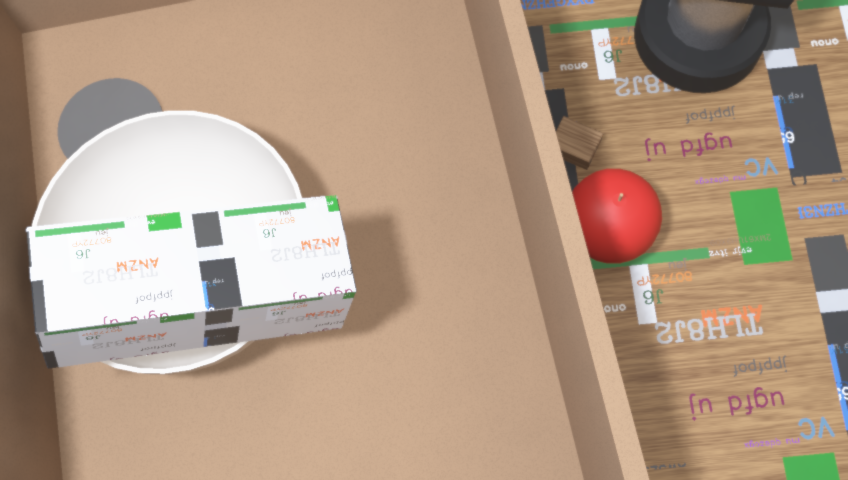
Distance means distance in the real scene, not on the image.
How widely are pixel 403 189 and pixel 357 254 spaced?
2.55 inches

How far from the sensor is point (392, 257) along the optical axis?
0.848m

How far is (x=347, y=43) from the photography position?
35.87 inches

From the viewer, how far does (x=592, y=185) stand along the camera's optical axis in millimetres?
801

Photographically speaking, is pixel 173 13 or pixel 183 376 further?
pixel 173 13

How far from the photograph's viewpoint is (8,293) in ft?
2.507

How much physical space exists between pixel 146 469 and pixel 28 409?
97 millimetres

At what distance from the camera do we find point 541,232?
74.9 cm

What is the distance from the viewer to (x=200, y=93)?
90.0 cm

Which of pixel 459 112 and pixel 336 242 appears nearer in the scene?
pixel 336 242

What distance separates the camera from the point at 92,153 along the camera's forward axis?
0.810 meters

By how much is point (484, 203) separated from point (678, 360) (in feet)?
0.627

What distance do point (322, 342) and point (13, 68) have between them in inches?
13.33

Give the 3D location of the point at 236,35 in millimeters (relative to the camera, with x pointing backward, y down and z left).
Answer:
(-917, -172, 158)

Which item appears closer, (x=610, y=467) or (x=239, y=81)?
(x=610, y=467)

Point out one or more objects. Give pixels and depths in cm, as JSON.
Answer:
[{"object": "block", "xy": [577, 142], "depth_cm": 86.0}]

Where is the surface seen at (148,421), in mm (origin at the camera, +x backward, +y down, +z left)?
(-811, 135, 205)

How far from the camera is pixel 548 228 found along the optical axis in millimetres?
715
